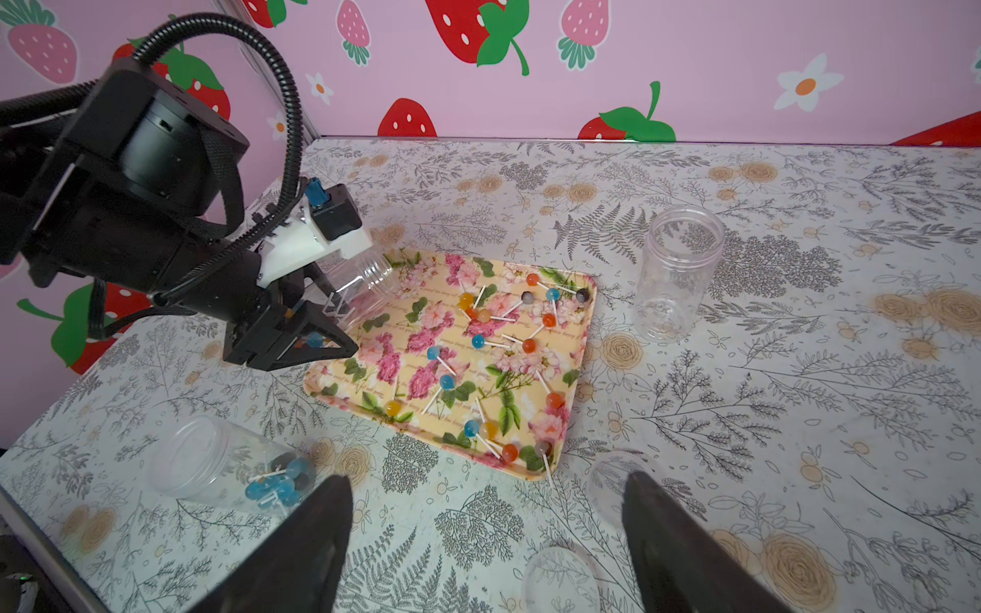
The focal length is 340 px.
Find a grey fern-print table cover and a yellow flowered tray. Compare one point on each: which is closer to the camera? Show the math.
Grey fern-print table cover: pixel (802, 420), depth ~ 27.8 cm
Yellow flowered tray: pixel (424, 320), depth ~ 41.8 cm
Depths: 27.8 < 41.8
Answer: grey fern-print table cover
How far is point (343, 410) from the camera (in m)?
0.381
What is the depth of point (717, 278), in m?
0.368
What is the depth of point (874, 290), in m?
0.323
